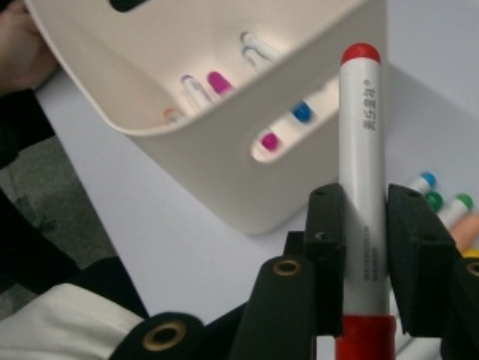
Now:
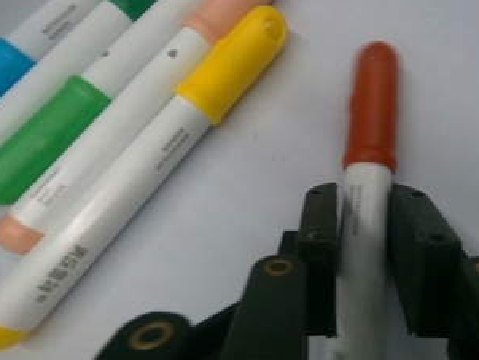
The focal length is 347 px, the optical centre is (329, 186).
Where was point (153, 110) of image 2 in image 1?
hidden
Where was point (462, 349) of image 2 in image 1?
on the gripper
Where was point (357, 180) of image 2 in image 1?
moved
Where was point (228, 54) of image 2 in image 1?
hidden
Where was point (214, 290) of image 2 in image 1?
out of view
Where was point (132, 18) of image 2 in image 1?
hidden
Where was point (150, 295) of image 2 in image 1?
out of view
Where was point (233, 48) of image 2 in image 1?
hidden
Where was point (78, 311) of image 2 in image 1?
out of view
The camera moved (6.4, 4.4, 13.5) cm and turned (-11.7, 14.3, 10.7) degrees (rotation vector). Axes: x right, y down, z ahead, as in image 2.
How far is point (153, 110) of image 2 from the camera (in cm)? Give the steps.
Same point in image 1: hidden, so can't triangulate
Depth: about 11.6 cm
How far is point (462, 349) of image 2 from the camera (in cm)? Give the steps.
Same point in image 1: it moves with the camera, so can't triangulate
Depth: about 6.7 cm
